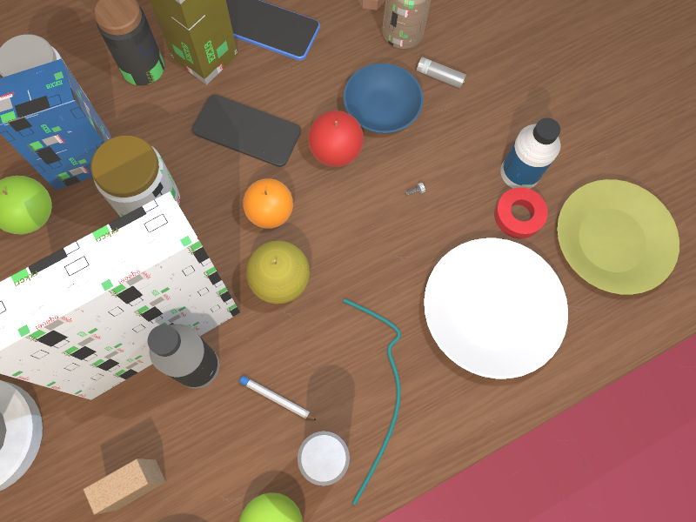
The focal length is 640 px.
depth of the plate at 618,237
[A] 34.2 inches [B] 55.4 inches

A

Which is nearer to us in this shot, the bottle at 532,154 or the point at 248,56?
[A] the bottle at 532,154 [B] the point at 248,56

A

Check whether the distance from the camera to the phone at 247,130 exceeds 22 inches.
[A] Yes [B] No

A

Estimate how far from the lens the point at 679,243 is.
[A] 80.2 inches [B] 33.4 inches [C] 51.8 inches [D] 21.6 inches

B

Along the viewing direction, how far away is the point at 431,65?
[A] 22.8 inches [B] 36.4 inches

B

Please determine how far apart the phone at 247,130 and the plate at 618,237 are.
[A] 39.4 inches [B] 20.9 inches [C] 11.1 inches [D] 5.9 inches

B

